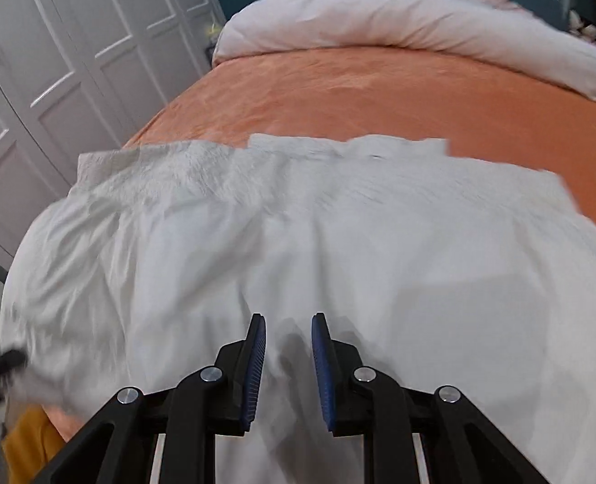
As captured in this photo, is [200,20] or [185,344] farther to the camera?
[200,20]

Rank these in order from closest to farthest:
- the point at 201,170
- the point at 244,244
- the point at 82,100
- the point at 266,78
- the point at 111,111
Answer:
the point at 244,244 < the point at 201,170 < the point at 266,78 < the point at 82,100 < the point at 111,111

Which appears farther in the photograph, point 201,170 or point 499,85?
point 499,85

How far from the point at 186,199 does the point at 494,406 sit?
0.799 feet

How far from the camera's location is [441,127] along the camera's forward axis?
1.181ft

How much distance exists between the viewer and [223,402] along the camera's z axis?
2.61 inches

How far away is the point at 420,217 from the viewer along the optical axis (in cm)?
17.2

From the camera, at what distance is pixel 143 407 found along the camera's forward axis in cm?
5.7

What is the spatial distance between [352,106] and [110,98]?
48.03 inches

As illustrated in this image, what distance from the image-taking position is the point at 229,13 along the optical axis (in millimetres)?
1509

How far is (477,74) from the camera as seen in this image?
1.555 ft

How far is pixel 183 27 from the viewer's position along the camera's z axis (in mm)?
1272

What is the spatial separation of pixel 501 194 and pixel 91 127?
142.9cm

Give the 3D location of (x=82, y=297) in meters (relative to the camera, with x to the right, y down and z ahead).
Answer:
(-0.168, 0.043, 0.169)

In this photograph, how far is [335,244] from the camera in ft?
0.551

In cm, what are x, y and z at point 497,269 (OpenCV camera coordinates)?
(11.9, 1.5, 13.5)

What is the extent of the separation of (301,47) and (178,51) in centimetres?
105.4
